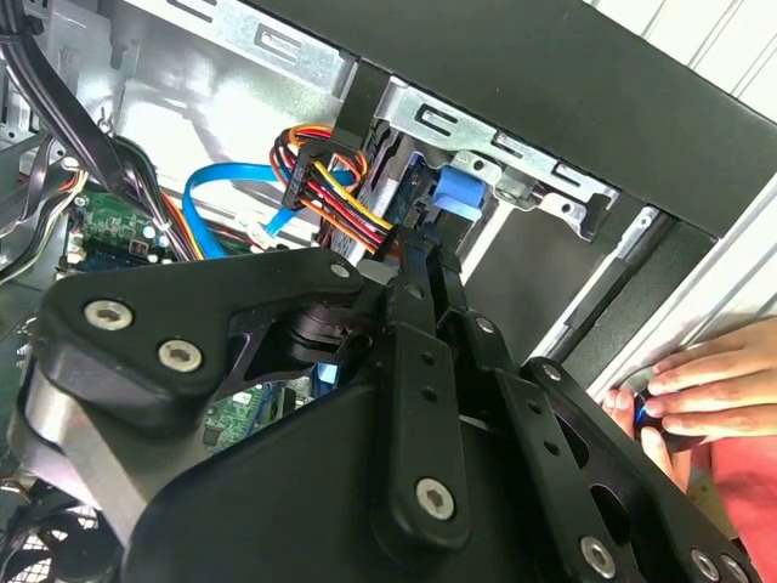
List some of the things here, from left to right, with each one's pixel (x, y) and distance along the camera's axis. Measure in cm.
- black cable bundle: [17, 265]; 30.5 cm
- black computer fan: [78, 552]; 33.3 cm
- green circuit board: [108, 220]; 30.4 cm
- black cable bundle: [123, 169]; 22.3 cm
- green circuit board: [230, 420]; 40.4 cm
- multicolored power cable: [336, 204]; 16.4 cm

